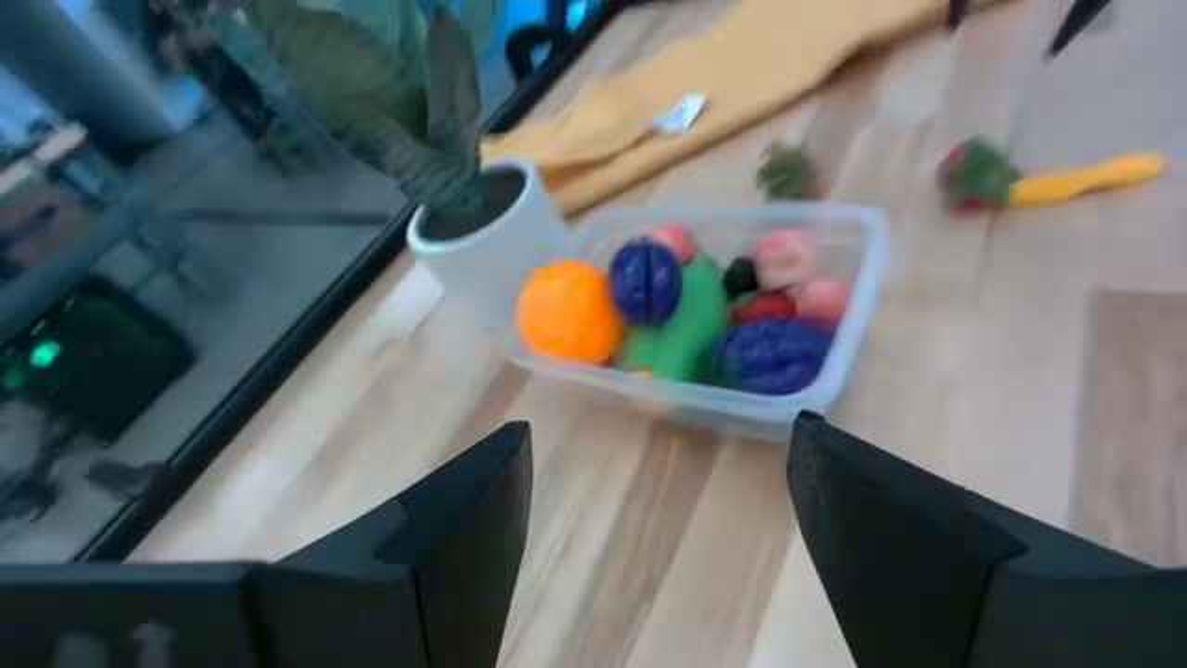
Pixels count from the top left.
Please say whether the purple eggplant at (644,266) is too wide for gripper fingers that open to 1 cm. yes
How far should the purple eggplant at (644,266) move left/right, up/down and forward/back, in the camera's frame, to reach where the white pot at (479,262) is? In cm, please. 9.3 left / 1.4 up / 9.8 forward
